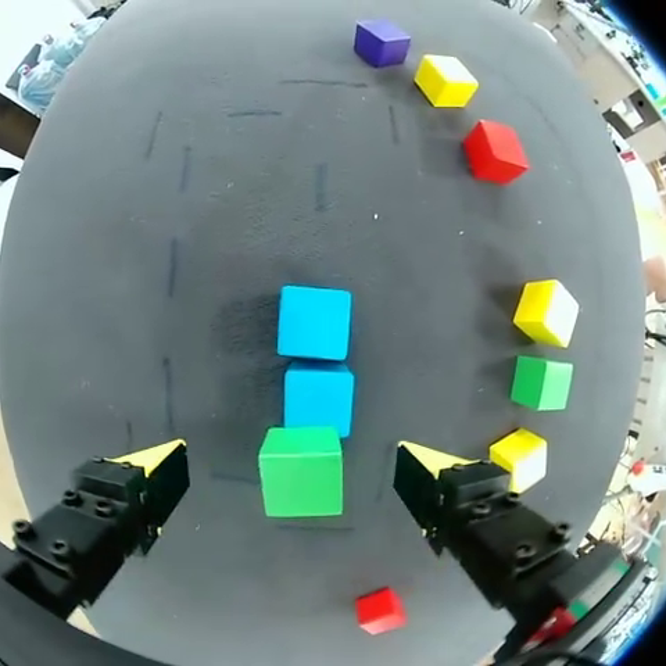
Question: Does the blue cube near (315,315) fit in 15 millimeters of space side to side? Format: JSON
Answer: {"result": false}

Question: The yellow cube near (537,308) — depth in mm? A rough figure will do. Format: JSON
Answer: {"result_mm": 124}

Question: Looking at this photo, is the blue cube near (315,315) or the green cube near (300,458) farther from where the picture was taken? Format: JSON
Answer: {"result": "blue cube"}

